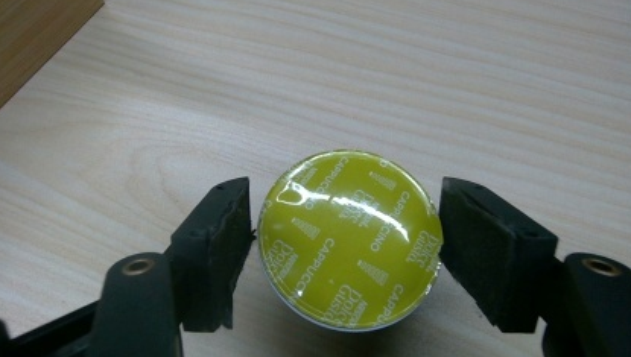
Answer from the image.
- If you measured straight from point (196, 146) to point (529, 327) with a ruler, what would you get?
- Approximately 135 mm
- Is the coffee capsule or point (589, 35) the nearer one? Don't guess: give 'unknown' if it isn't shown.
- The coffee capsule
